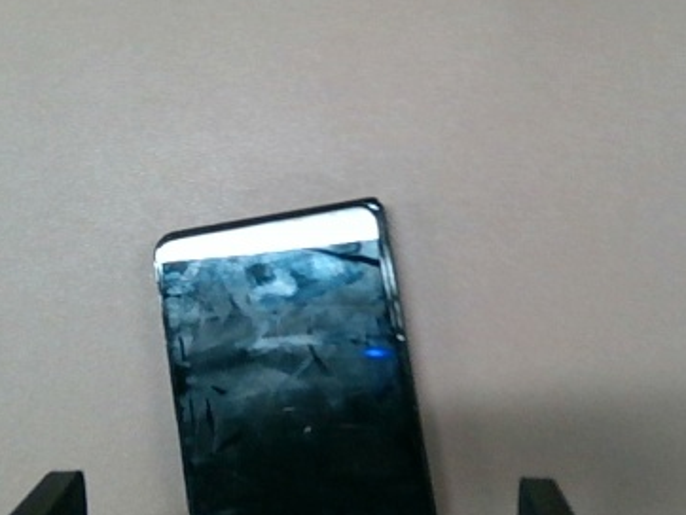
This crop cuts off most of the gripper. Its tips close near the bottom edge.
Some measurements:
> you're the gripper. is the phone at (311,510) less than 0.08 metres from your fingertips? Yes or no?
Yes.
